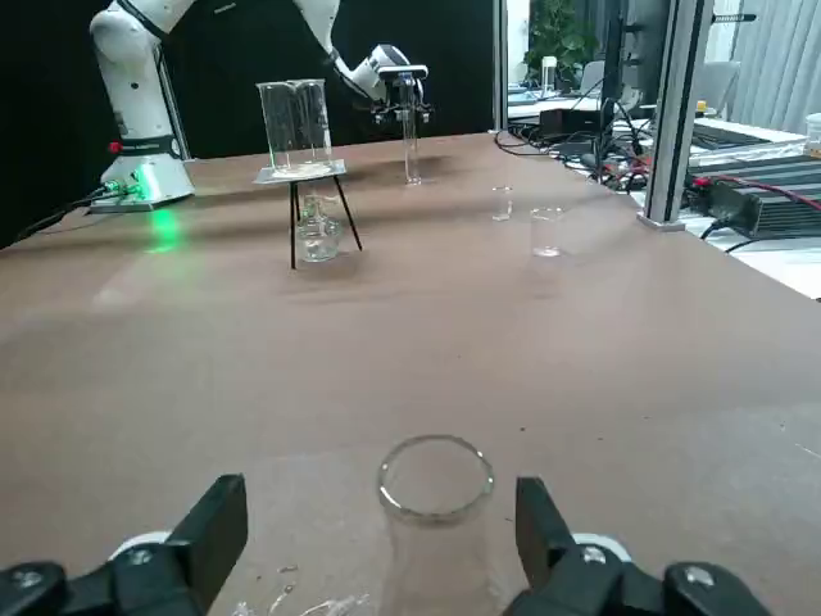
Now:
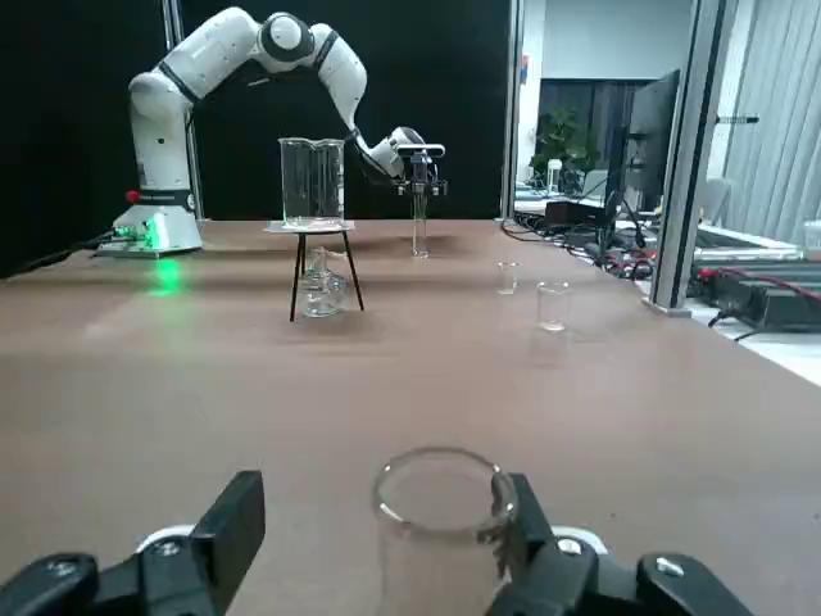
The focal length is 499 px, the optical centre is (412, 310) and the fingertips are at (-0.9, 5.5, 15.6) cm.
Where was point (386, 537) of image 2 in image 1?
[392, 519]
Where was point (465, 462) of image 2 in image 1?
[454, 448]
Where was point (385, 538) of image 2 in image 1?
[391, 519]
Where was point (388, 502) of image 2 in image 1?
[388, 490]
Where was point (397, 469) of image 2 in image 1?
[394, 460]
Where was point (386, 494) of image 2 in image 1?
[387, 483]
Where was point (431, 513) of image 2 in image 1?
[430, 495]
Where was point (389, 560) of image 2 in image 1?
[397, 537]
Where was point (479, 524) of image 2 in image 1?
[474, 499]
